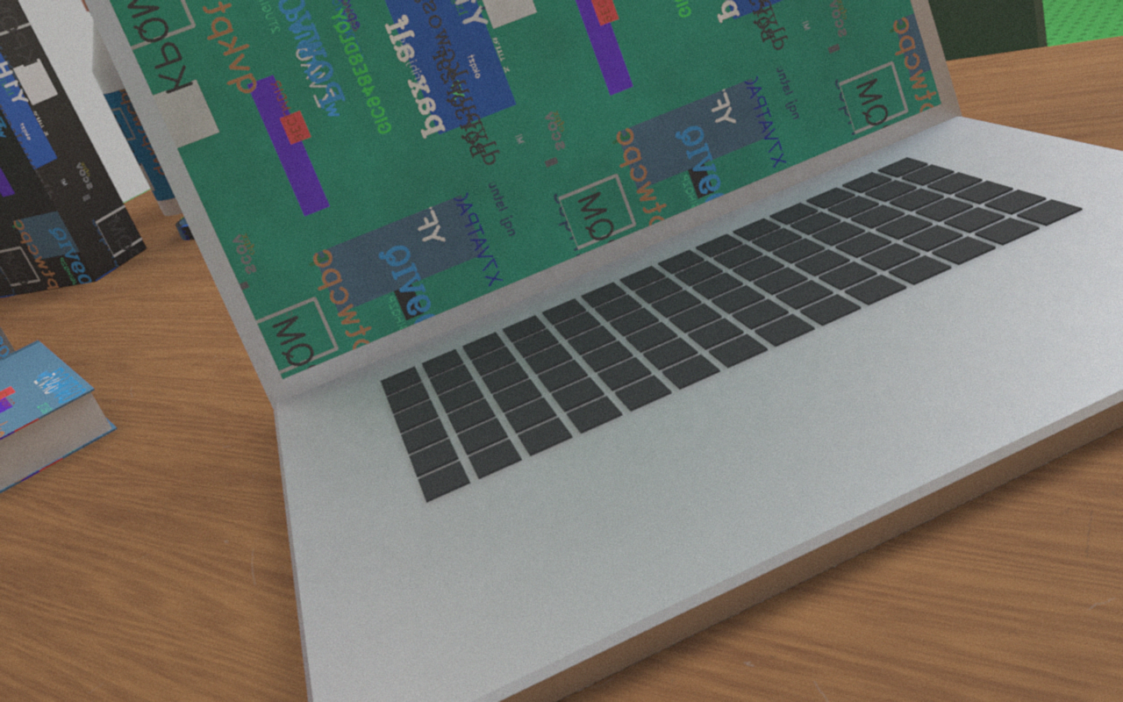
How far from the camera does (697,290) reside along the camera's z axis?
0.43m

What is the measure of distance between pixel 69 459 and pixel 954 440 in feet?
1.37

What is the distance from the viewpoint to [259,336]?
1.513 feet

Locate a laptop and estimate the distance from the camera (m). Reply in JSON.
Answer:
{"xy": [616, 307], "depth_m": 0.441}

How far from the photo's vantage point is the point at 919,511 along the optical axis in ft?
0.92

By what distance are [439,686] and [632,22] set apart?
1.053 feet

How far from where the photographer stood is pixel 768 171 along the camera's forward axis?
50.1 centimetres

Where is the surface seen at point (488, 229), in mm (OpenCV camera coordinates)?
(-33, -55, 476)

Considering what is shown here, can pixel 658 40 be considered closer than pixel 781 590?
No

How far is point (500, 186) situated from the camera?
475mm

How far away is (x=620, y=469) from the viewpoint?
13.10 inches

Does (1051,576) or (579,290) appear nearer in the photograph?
(1051,576)

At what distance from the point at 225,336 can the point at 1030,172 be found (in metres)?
0.43

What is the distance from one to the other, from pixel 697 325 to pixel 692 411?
0.06 m

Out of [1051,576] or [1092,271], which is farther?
[1092,271]

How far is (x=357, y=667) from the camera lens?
286 mm

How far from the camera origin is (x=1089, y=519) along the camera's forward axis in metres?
0.27

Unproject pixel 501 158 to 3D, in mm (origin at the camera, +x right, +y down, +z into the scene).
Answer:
(-27, -87, 473)
